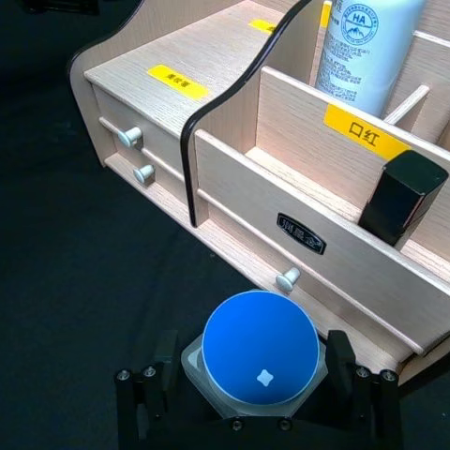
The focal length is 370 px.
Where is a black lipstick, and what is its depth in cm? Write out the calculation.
Position in the image: (399, 196)
Opposite edges: (376, 235), (425, 157)
Apparent span = sqrt((425 - 376)^2 + (235 - 157)^2) = 92 px
Physical span: about 3.9 cm
Depth = focal length * physical span / apparent span = 370 * 3.9 / 92 = 15.7 cm
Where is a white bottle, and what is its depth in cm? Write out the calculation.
Position in the image: (365, 52)
Opposite edges: (326, 33), (403, 59)
Apparent span = sqrt((403 - 326)^2 + (59 - 33)^2) = 81 px
Physical span: about 4.2 cm
Depth = focal length * physical span / apparent span = 370 * 4.2 / 81 = 19.2 cm
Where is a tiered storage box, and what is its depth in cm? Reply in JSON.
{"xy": [248, 202], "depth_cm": 20.8}
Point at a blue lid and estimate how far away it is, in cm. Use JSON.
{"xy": [260, 348], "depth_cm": 16.7}
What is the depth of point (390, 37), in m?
0.176
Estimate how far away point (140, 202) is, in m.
0.289
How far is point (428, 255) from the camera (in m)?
0.210
